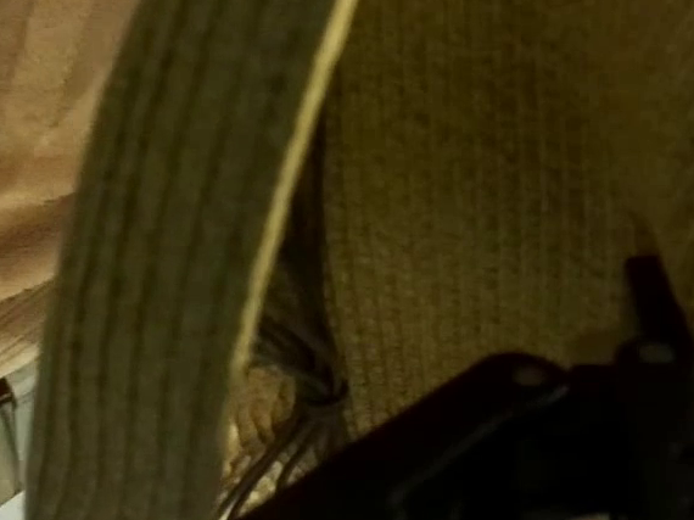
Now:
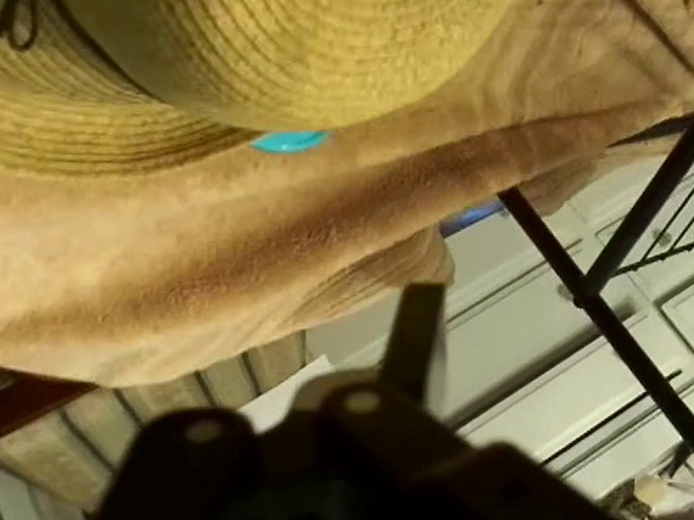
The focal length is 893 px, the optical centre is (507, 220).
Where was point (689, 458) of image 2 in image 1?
out of view
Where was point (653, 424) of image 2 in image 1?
hidden
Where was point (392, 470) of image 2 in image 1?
on the gripper
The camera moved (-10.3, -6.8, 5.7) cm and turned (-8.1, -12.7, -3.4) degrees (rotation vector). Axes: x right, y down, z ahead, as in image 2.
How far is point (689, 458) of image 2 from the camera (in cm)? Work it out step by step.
Same point in image 1: out of view, so can't triangulate
Depth by eye ≈ 179.9 cm
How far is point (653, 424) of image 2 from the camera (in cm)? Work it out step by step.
Same point in image 1: hidden, so can't triangulate
Depth by eye ≈ 169.7 cm
